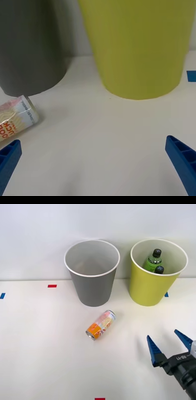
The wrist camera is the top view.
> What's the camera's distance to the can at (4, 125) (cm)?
29.4
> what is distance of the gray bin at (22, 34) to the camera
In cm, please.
32.5
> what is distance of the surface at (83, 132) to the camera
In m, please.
0.309
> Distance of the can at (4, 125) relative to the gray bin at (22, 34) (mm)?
154
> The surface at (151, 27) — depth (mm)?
253
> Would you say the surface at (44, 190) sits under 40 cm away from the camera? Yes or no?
yes
